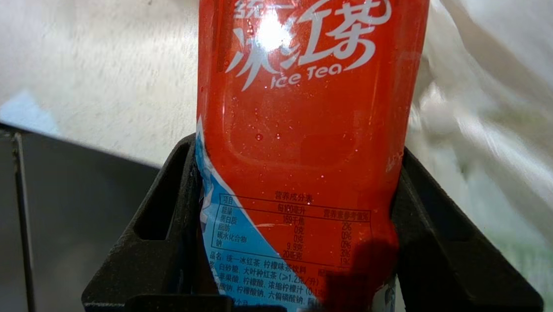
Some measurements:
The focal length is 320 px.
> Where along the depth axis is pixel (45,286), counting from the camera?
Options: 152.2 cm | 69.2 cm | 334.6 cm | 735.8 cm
69.2 cm
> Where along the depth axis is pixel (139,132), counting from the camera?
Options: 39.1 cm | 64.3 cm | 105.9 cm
39.1 cm
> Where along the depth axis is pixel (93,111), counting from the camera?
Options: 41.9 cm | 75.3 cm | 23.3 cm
41.9 cm
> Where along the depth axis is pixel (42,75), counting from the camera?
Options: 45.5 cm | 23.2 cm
45.5 cm
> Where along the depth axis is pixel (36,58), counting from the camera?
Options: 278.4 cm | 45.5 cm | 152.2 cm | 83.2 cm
45.5 cm
